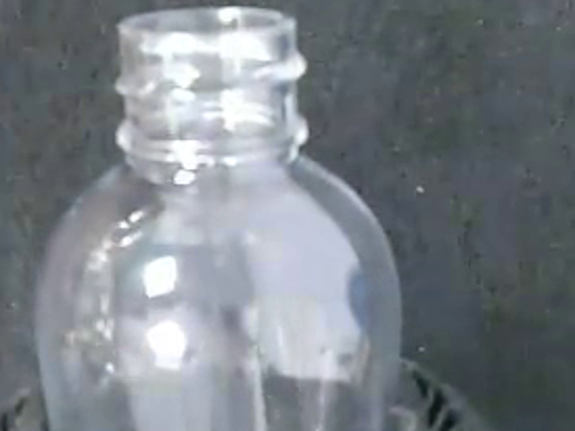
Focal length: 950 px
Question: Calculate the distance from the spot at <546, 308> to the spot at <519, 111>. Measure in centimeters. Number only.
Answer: 3.6

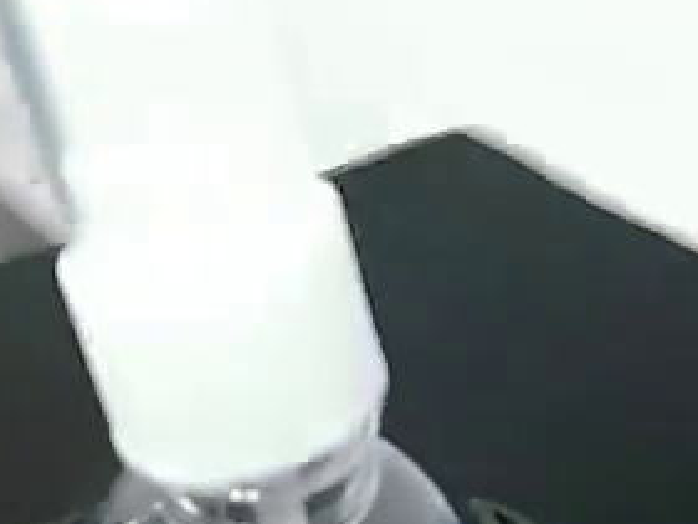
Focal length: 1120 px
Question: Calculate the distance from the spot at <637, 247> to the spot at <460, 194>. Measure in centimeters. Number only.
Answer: 8.4

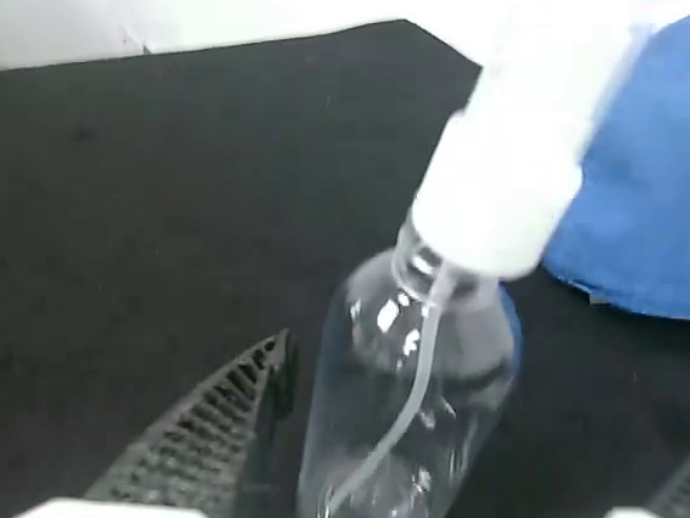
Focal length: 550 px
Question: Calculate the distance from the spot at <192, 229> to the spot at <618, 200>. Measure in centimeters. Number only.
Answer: 18.6

